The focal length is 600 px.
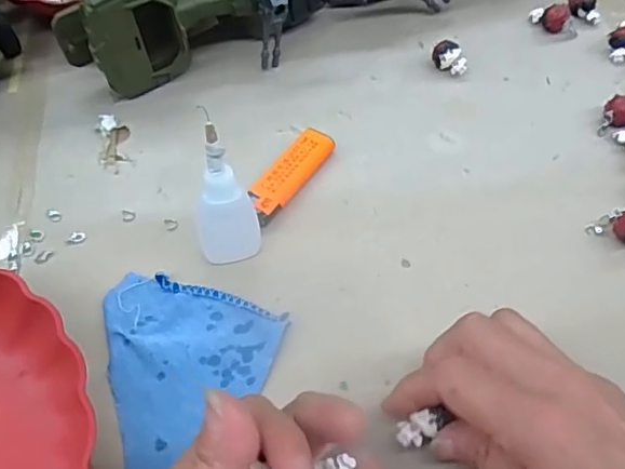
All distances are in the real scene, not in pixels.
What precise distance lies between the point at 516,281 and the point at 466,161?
0.096m

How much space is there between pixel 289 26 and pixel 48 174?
22.0cm

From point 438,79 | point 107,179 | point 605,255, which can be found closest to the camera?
point 605,255

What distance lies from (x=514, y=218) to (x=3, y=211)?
1.074 feet

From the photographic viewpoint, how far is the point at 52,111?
449 mm

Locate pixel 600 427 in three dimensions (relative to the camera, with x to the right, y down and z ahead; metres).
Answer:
(0.111, 0.074, 0.235)

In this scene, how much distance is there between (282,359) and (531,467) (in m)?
0.134

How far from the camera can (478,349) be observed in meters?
0.260

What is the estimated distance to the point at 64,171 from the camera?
41.1 cm

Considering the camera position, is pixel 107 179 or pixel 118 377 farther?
pixel 107 179

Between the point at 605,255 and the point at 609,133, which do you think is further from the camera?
the point at 609,133

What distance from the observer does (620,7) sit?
0.492 metres

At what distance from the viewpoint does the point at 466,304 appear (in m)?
0.340

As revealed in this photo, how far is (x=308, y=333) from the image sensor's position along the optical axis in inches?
12.87

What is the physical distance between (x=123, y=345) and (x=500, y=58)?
1.118 ft

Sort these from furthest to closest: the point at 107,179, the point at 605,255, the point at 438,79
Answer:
the point at 438,79 → the point at 107,179 → the point at 605,255

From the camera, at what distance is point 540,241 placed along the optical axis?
36.2cm

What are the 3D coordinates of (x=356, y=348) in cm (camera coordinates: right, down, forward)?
(2.4, 6.1, 32.3)

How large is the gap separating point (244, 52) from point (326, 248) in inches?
7.77

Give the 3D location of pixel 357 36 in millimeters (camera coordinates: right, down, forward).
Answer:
(37, -160, 489)

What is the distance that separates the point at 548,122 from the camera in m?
0.424

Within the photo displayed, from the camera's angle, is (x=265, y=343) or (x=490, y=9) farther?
(x=490, y=9)

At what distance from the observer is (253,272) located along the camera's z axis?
35.5 centimetres
